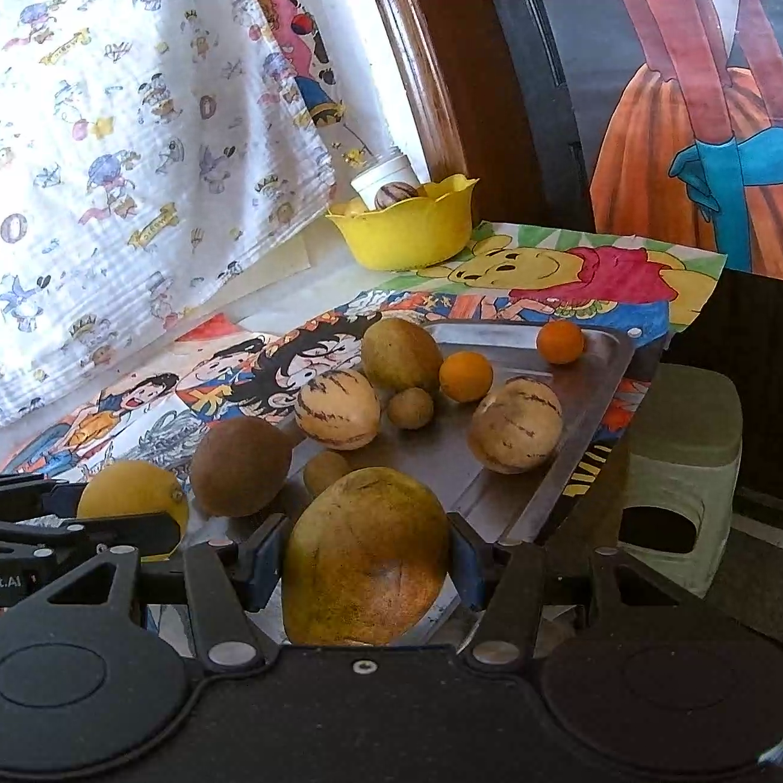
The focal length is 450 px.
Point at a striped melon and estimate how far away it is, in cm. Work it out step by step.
Location: (515, 427)
Edges: (489, 468), (544, 385)
Size in pixels = √((544 − 489)² + (468 − 385)²) = 100 px
Actual size ≈ 4.8 cm
Depth = focal length × actual size ÷ size in pixels = 450 × 4.8 ÷ 100 = 21.6 cm
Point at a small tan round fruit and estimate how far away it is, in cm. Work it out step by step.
Location: (408, 409)
Edges: (388, 417), (433, 402)
Size in pixels = √((433 − 388)² + (417 − 402)²) = 47 px
Actual size ≈ 2.9 cm
Depth = focal length × actual size ÷ size in pixels = 450 × 2.9 ÷ 47 = 27.8 cm
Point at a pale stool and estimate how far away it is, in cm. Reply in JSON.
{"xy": [686, 427], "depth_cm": 54.4}
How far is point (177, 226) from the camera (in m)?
0.48
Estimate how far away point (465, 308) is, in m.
0.41
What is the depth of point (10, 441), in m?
0.45
